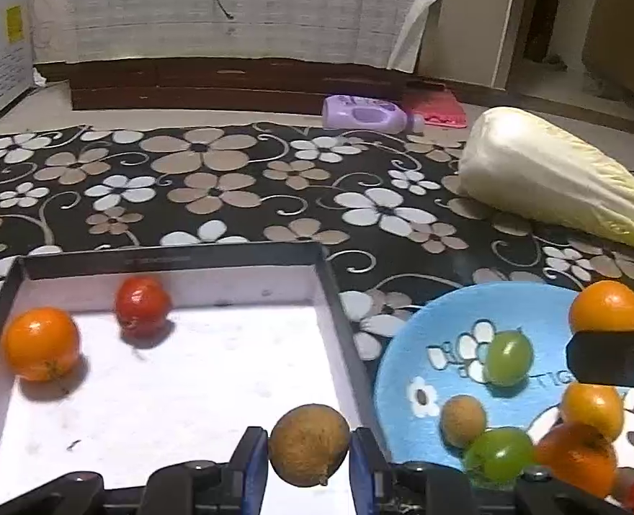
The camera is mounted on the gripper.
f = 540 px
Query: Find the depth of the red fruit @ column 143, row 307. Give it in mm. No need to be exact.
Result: 268 mm
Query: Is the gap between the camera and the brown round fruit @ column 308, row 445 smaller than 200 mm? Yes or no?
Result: yes
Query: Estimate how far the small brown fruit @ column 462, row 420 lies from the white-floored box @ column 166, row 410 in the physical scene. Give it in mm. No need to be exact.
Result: 140 mm
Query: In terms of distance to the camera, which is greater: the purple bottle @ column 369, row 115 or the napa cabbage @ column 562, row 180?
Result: the purple bottle
